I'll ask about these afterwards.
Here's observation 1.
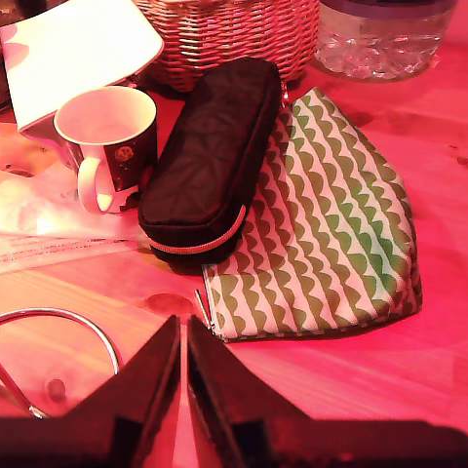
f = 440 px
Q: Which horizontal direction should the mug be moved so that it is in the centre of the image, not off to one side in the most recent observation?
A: right
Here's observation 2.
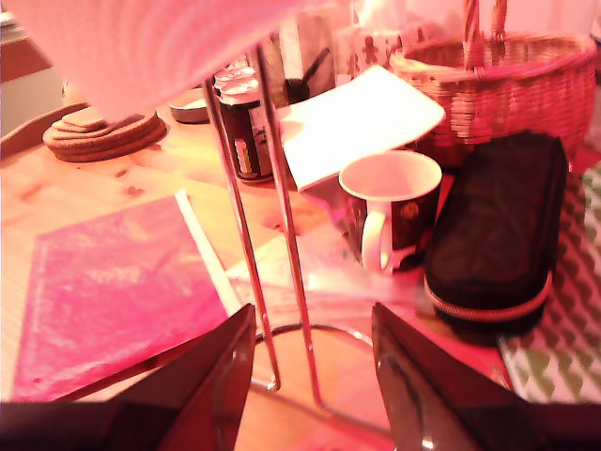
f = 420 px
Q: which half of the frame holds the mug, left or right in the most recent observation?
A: right
